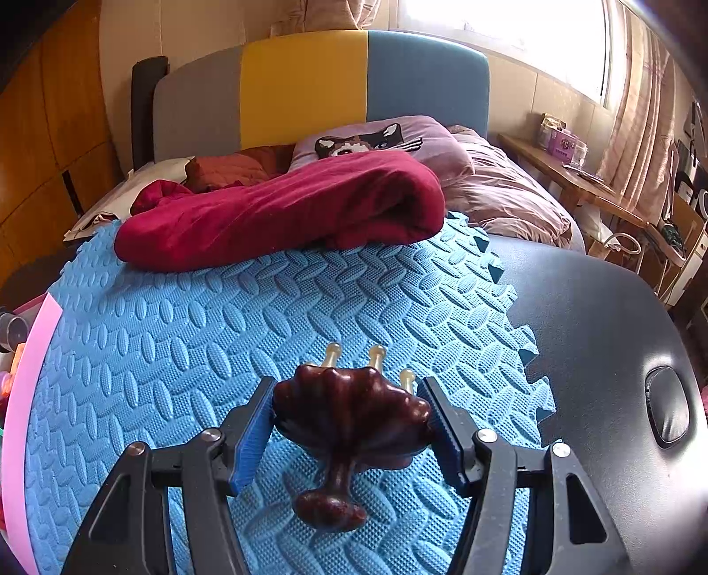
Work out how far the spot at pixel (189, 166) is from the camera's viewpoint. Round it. 40 centimeters
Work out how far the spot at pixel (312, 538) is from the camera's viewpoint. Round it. 9 centimeters
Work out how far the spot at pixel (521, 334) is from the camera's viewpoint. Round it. 17 centimeters
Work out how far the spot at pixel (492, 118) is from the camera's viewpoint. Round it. 77 centimeters
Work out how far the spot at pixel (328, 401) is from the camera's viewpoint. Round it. 9 centimeters
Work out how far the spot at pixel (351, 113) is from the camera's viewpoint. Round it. 61 centimeters
